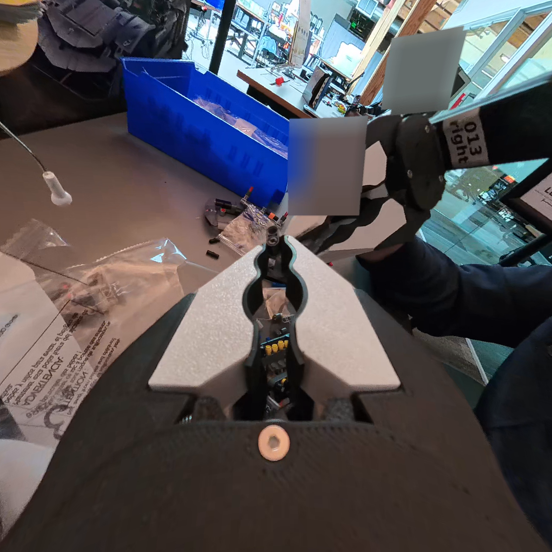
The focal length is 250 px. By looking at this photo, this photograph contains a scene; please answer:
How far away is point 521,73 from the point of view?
3093mm

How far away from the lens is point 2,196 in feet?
0.815

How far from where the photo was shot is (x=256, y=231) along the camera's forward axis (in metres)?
0.370

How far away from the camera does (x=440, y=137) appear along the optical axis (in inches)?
7.72

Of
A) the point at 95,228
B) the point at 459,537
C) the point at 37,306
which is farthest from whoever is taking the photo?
the point at 95,228

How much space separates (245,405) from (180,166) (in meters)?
0.390

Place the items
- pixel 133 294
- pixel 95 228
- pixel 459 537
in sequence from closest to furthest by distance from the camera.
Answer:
pixel 459 537 → pixel 133 294 → pixel 95 228

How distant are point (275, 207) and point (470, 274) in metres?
0.349

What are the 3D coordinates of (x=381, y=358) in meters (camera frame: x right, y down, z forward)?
(0.029, 0.023, 0.071)

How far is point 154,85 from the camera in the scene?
1.150ft

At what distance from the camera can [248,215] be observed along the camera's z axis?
14.93 inches

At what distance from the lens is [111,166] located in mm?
348

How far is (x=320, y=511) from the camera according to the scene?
1.67 inches

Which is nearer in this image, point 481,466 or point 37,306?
point 481,466

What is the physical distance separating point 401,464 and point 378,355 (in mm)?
28

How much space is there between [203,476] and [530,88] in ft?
0.731

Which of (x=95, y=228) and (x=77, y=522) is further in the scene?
(x=95, y=228)

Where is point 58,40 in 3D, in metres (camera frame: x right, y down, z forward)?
(-0.265, -0.288, 0.297)

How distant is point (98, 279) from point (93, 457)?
200 mm

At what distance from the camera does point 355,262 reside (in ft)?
1.572

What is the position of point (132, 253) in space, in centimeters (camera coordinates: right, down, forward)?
(-13.3, -2.2, 23.3)

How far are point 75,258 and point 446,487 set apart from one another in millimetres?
304
